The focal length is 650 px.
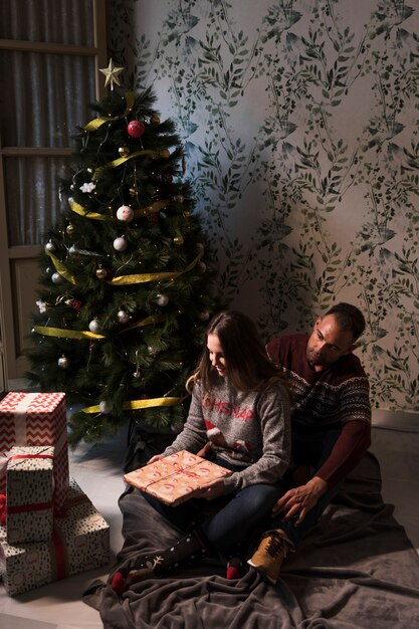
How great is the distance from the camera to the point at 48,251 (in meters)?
2.75

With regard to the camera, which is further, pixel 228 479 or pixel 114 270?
pixel 114 270

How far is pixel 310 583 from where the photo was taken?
77.4 inches

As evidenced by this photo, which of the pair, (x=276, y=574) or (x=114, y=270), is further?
(x=114, y=270)

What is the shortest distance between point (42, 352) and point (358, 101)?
1.81 meters

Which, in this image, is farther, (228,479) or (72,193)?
(72,193)

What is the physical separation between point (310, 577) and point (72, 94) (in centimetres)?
260

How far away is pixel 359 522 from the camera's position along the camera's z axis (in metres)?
2.32

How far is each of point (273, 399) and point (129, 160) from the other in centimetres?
114

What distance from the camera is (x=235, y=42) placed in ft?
10.3

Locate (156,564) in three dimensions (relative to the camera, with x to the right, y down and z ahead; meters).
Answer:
(-0.16, 0.75, 1.96)

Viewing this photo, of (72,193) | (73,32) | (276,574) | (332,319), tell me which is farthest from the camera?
(73,32)

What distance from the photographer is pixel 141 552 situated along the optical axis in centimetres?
210

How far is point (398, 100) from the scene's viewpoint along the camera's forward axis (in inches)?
114

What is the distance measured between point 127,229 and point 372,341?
1.38 metres

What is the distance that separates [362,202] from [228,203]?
2.25 feet

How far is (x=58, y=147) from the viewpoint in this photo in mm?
3418

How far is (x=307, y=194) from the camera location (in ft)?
10.4

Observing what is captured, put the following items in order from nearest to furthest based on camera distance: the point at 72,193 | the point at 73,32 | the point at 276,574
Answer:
the point at 276,574, the point at 72,193, the point at 73,32

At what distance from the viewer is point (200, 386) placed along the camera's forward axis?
223cm

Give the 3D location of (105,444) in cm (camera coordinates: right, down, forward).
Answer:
(-48, 60, 299)

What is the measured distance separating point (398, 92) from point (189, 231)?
3.81ft

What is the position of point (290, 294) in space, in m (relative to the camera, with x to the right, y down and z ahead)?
(0.42, -0.10, 3.31)
